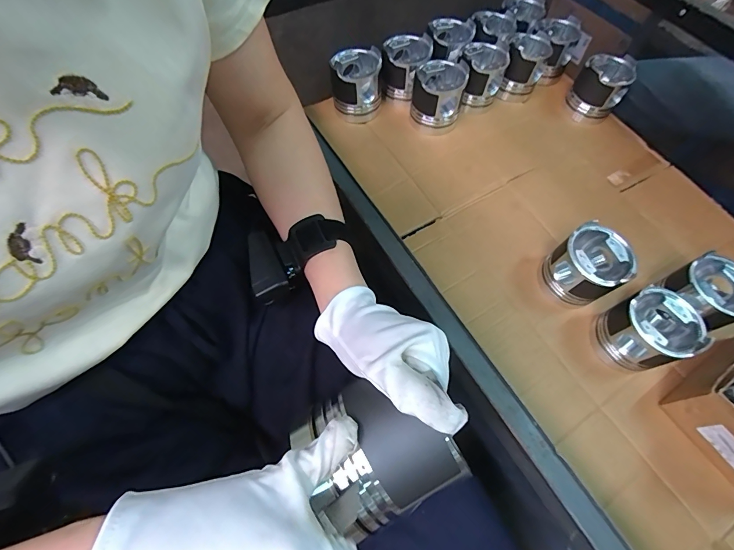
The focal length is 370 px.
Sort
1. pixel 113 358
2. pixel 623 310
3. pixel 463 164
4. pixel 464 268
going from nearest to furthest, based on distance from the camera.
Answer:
pixel 113 358, pixel 623 310, pixel 464 268, pixel 463 164

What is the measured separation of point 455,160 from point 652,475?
0.575 m

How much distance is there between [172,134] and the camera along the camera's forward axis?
0.216 meters

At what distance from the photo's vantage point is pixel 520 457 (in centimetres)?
30.8

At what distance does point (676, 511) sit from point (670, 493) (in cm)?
2.0

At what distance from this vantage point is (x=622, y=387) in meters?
0.551

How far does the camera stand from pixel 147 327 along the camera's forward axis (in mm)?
310

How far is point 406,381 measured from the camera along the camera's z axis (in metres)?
0.230

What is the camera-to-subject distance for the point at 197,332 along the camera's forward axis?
0.330 m

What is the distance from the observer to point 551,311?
1.943ft

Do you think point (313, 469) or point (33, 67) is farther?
point (313, 469)

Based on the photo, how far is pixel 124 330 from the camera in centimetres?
28.5

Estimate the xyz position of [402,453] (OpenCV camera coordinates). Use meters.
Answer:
(0.022, 0.111, 0.231)

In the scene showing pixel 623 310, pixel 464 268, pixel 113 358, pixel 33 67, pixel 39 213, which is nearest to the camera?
pixel 33 67

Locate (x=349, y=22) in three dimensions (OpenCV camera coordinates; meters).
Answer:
(-0.064, -0.906, 1.330)

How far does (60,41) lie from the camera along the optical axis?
170 mm

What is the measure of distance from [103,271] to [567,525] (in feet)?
1.238

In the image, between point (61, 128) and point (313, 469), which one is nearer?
point (61, 128)

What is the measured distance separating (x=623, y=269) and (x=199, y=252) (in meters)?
0.575

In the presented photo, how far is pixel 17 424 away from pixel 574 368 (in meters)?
0.653

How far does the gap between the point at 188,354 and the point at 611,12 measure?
1.635 m

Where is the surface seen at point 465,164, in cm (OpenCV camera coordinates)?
(18.7, -21.2, 70.9)
